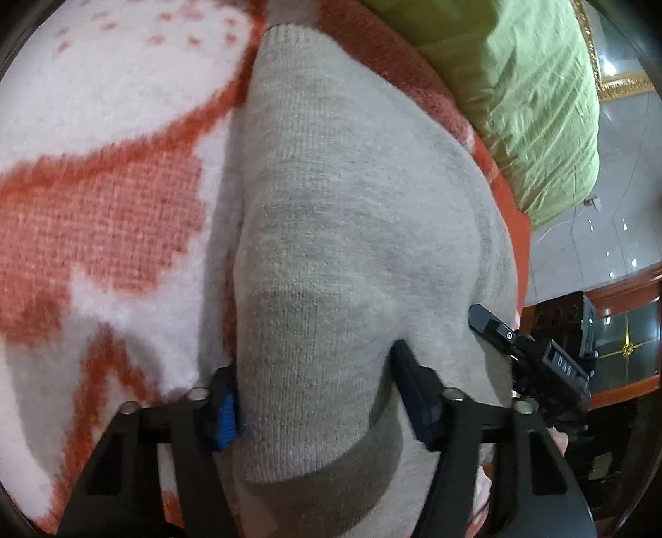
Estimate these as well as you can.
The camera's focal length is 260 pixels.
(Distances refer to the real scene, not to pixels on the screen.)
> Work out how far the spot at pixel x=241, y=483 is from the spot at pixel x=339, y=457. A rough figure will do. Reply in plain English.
That's roughly 4 cm.
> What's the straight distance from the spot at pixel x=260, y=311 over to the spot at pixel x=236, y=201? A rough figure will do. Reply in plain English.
Roughly 5 cm in a straight line.
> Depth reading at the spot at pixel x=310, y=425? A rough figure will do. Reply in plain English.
Maybe 7 cm.
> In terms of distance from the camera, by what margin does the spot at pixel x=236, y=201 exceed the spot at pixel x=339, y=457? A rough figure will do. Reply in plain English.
By about 3 cm.
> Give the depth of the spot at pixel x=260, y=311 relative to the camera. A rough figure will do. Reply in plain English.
It's roughly 8 cm from the lens.
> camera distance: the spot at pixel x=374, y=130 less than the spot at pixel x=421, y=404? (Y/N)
N.
